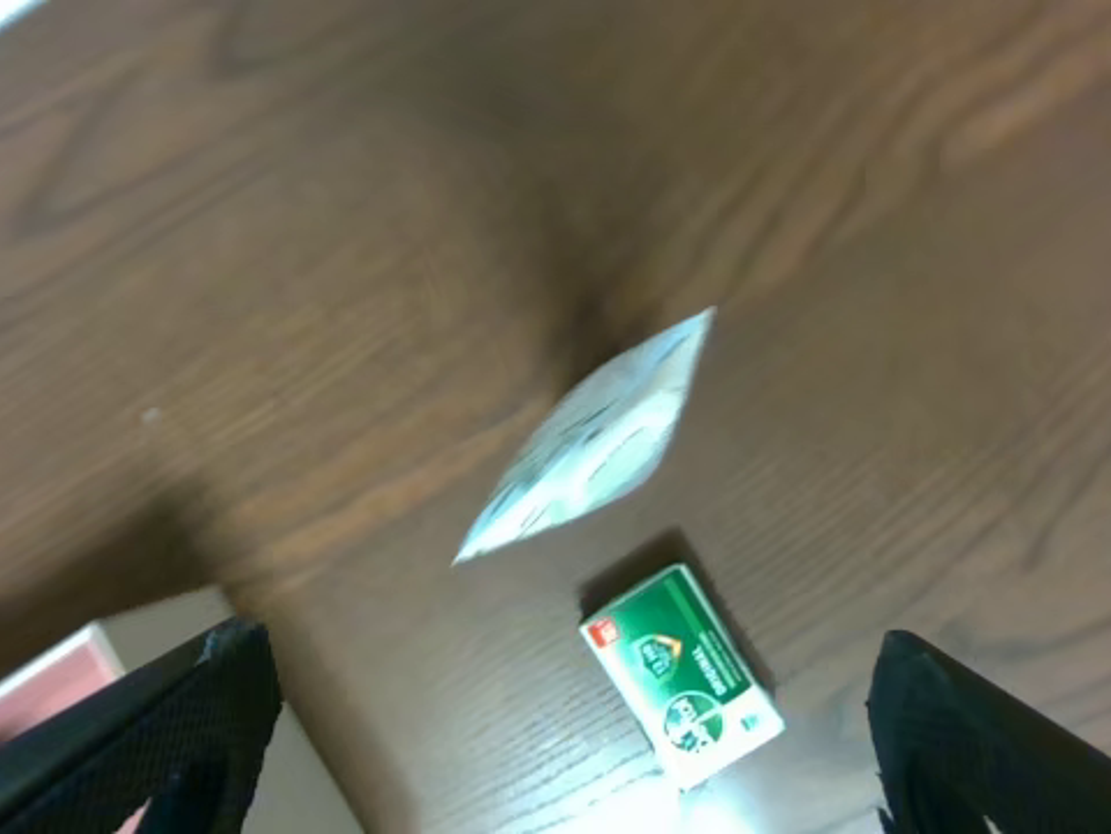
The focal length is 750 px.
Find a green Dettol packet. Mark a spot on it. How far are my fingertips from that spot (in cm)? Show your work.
Where the fingertips would meet: pixel (561, 690), depth ≈ 9.5 cm
Green Dettol packet: pixel (658, 640), depth ≈ 33.5 cm
Forward = object depth - fingertip depth = 33.5 - 9.5 = 24.0 cm
Right of the fingertips ≈ 4.3 cm
Down from the fingertips ≈ 6.6 cm
Total distance = √(forward² + right² + down²) = √(24.0² + 4.3² + 6.6²) = 25.3 cm
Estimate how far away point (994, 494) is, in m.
0.352
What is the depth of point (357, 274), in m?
0.385
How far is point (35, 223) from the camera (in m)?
0.402
